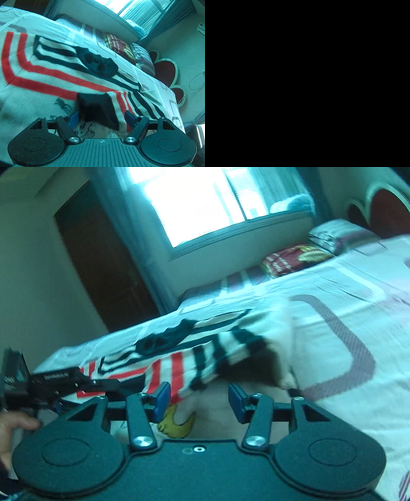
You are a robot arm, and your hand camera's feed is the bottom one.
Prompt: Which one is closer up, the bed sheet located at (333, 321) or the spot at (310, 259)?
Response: The bed sheet located at (333, 321).

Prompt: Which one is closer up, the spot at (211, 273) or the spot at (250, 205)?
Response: The spot at (211, 273).

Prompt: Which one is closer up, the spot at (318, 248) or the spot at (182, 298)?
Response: The spot at (318, 248).

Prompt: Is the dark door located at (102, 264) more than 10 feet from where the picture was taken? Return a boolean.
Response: False

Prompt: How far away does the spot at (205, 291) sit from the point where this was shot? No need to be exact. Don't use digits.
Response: Six feet.

